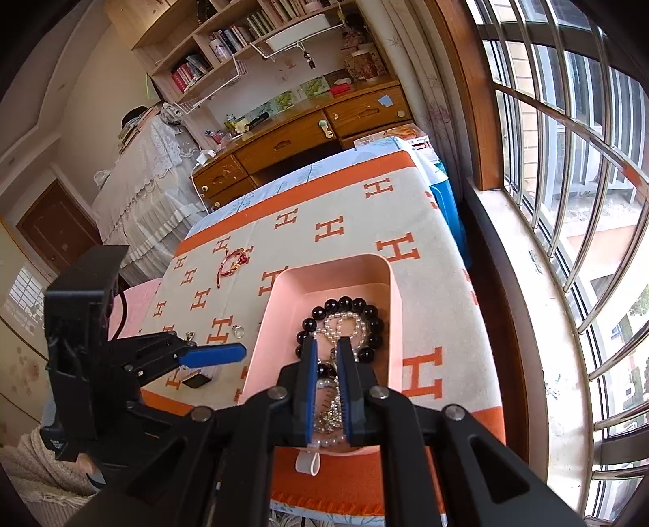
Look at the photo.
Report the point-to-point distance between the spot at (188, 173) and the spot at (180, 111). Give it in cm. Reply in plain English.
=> My estimate is 41.2 cm.
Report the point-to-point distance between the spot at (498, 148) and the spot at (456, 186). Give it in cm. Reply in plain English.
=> My estimate is 41.8 cm.
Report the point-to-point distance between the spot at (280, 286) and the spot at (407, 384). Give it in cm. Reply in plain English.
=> My estimate is 16.5 cm.
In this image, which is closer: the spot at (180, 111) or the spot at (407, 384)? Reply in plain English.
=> It looks like the spot at (407, 384) is nearer.
